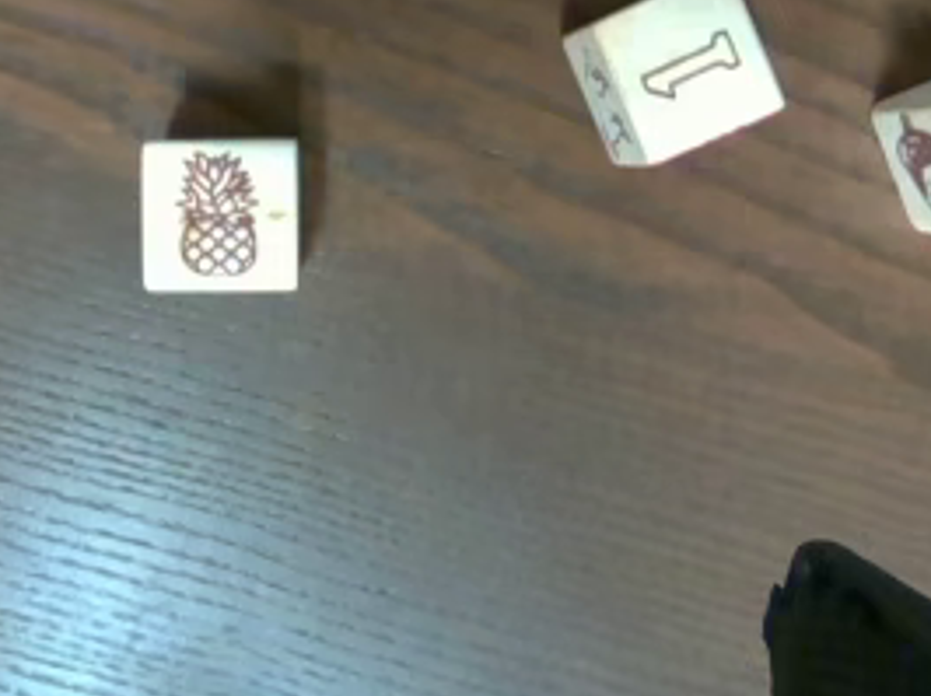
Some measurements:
<question>How far from the camera would you say the pineapple block at (215, 180) is? Reply in plain English.</question>
<answer>About 22.0 centimeters from the camera.</answer>
<question>Do you know how wide the pineapple block at (215, 180) is? Reply in plain English.</question>
<answer>I'd estimate 3.0 centimeters.</answer>
